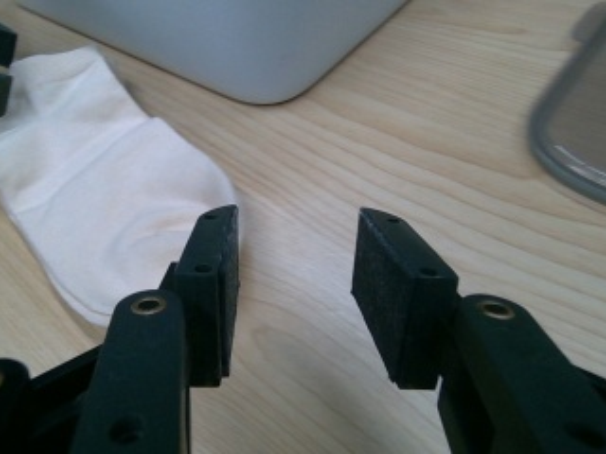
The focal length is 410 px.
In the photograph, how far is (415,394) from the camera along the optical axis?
5.05 inches

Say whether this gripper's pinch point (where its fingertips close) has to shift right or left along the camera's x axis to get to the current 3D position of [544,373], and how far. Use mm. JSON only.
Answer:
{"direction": "right", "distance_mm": 34}

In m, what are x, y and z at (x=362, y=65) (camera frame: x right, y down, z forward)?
(0.032, -0.089, 0.228)

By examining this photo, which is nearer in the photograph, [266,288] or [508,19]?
[266,288]

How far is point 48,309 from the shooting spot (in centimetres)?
15.0

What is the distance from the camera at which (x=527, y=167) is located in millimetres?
180

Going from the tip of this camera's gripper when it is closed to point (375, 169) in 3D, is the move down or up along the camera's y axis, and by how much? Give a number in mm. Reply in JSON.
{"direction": "up", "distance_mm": 32}

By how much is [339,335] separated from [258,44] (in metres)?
0.13

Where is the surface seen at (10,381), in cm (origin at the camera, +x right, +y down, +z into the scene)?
(-3.9, 2.1, 5.1)

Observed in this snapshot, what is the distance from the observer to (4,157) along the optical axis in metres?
0.18

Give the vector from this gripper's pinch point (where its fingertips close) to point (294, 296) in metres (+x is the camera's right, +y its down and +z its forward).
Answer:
(-0.001, 0.018, 0.036)

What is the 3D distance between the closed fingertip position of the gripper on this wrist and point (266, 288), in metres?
0.04

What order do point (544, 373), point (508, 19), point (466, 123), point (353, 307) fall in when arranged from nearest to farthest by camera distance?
point (544, 373) < point (353, 307) < point (466, 123) < point (508, 19)

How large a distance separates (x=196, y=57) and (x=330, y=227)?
0.375 feet

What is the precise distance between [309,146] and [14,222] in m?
0.14

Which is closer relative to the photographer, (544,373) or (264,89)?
(544,373)

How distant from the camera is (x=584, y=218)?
0.16 m

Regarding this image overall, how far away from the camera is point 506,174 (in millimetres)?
178

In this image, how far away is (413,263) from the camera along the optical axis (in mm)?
79

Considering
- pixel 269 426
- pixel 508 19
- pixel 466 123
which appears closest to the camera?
pixel 269 426

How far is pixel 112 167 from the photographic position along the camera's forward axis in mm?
173

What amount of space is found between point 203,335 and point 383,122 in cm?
15.6

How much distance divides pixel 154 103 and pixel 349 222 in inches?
5.17

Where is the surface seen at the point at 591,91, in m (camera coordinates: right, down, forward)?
(0.133, -0.063, 0.202)

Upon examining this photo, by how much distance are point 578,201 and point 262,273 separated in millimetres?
125

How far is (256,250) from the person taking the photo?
0.16 meters
